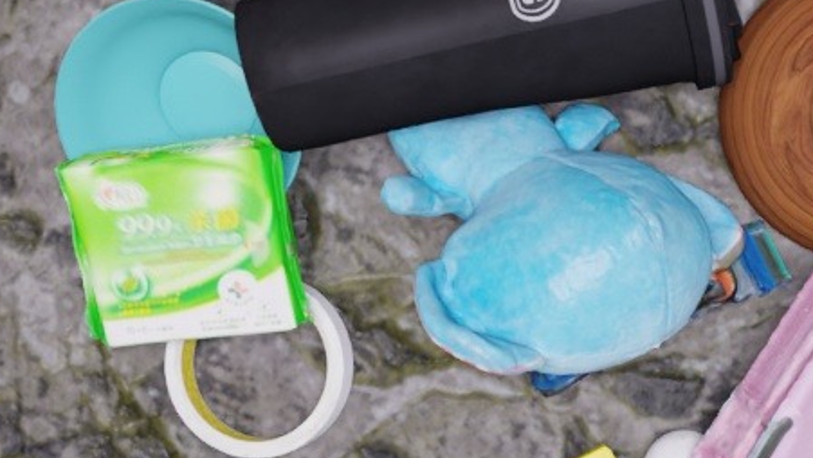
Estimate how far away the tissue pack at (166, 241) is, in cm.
80.2
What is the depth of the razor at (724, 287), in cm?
82.1
